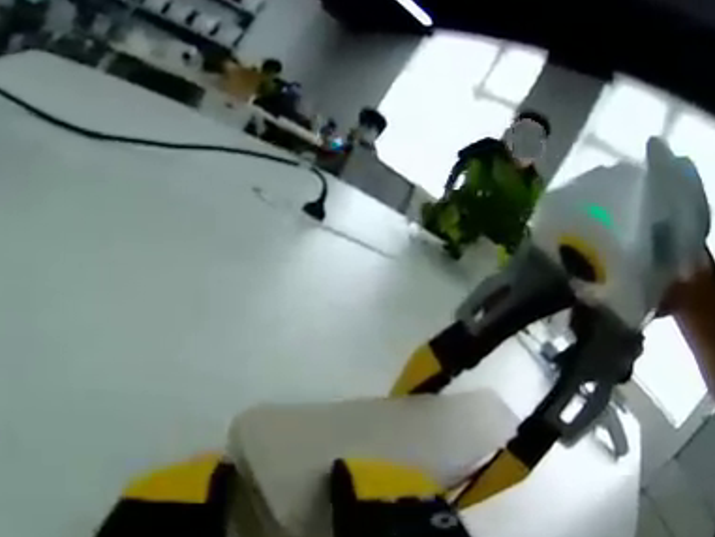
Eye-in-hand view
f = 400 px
The surface at [70, 261] and the surface at [216, 141] are 22.1 inches apart.
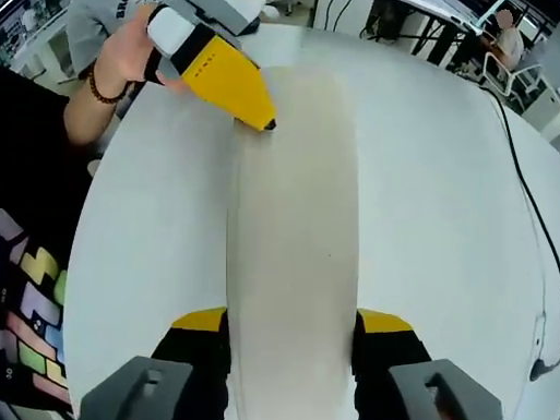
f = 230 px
The surface at [182, 55] and the surface at [398, 239] are 7.8 inches apart.
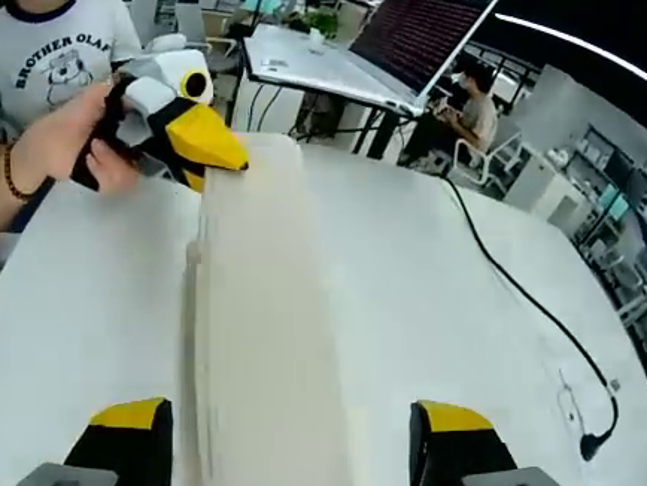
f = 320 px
The surface at [273, 336] and the surface at [327, 224] are 9.4 inches apart.
